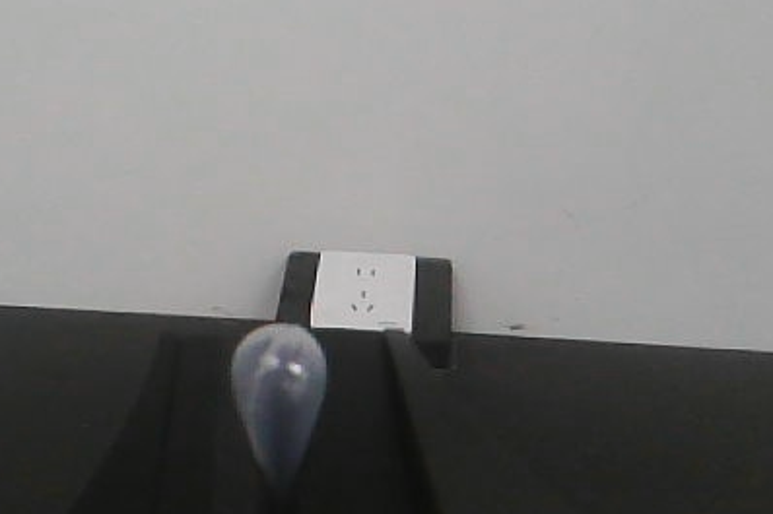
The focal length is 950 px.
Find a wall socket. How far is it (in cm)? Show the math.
Pixel: (364, 289)
Endpoints: (314, 290), (413, 293)
Size in pixels = sqrt((413 - 314)^2 + (293 - 290)^2) = 99 px
Actual size: about 8.6 cm
Depth = focal length * actual size / size in pixels = 950 * 8.6 / 99 = 82.5 cm
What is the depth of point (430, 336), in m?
0.79
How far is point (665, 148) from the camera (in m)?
0.81
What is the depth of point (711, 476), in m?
0.61
